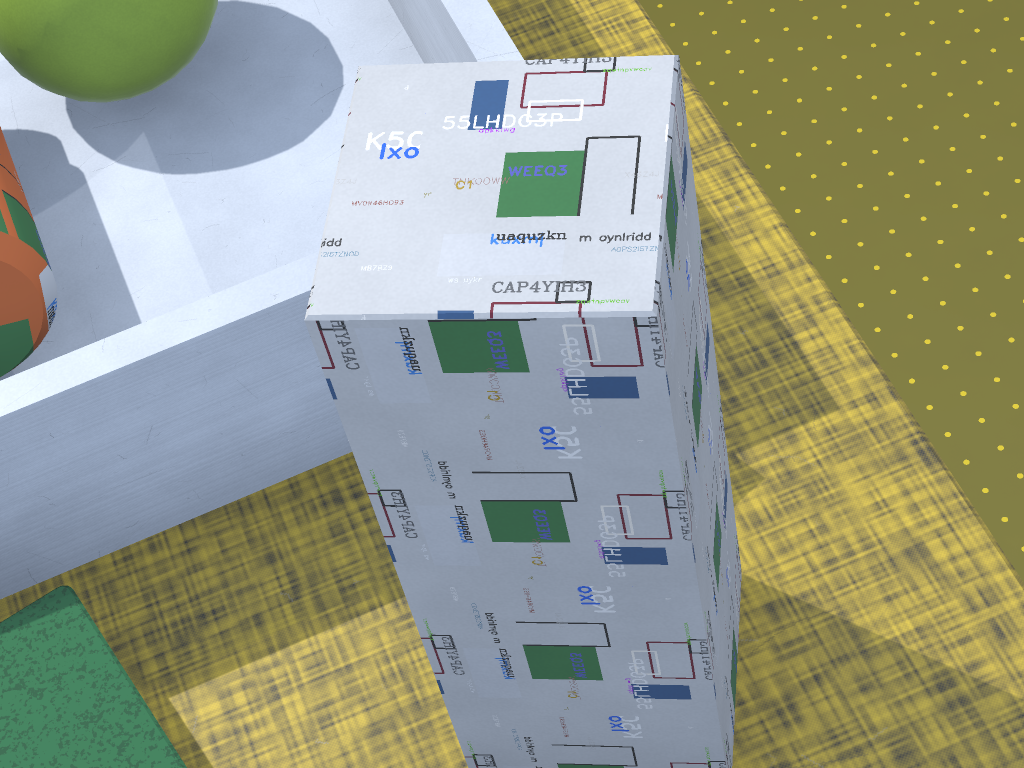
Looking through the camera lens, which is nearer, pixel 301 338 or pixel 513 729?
pixel 513 729

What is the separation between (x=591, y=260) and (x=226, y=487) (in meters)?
0.255

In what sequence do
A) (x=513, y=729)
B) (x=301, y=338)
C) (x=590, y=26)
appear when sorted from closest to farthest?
(x=513, y=729) → (x=301, y=338) → (x=590, y=26)

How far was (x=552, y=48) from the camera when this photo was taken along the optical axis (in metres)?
0.731

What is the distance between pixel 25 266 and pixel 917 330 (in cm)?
87.7

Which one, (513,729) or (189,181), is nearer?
(513,729)

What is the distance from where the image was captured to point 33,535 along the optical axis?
1.994 ft

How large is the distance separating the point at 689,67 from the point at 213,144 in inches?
35.89

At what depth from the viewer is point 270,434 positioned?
616 mm

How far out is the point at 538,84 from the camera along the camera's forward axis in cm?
43.0

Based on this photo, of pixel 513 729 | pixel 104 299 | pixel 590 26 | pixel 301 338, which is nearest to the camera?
pixel 513 729

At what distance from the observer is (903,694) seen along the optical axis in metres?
0.558

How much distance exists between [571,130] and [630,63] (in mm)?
21

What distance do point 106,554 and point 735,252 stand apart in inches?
8.57

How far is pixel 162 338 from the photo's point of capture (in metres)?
0.576

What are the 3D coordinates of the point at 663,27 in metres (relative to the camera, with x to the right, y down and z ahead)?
(0.118, -0.278, 1.619)

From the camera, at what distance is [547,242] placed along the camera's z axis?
403 mm

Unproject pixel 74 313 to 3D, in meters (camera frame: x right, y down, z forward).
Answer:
(-0.144, -0.023, 0.685)

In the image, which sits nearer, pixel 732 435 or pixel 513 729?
pixel 513 729

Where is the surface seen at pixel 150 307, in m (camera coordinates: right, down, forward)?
(-0.119, -0.025, 0.681)

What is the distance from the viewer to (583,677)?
19.83 inches

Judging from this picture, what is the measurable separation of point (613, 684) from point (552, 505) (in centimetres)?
7.8

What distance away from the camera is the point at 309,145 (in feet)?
2.347
